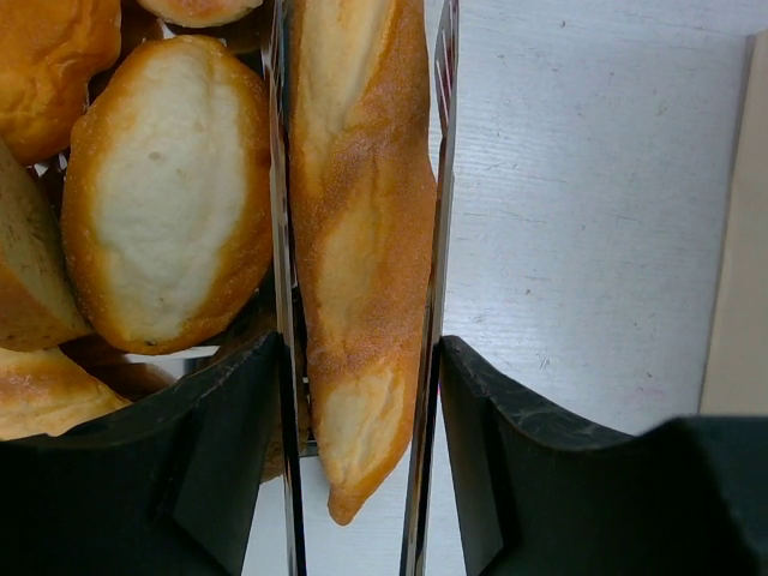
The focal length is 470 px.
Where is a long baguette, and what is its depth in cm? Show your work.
Location: (361, 229)
Opposite edges: (294, 263), (431, 260)
Apparent size = √((431 − 294)² + (263 − 260)²) = 137 px
Actual size ≈ 6.2 cm
Distance from the camera = focal length × actual size / apparent size = 470 × 6.2 / 137 = 21.3 cm
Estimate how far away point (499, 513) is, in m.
0.08
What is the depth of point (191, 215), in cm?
18.6
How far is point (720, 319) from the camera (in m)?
0.27
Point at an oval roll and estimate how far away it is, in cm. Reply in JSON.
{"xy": [169, 193], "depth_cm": 18.1}
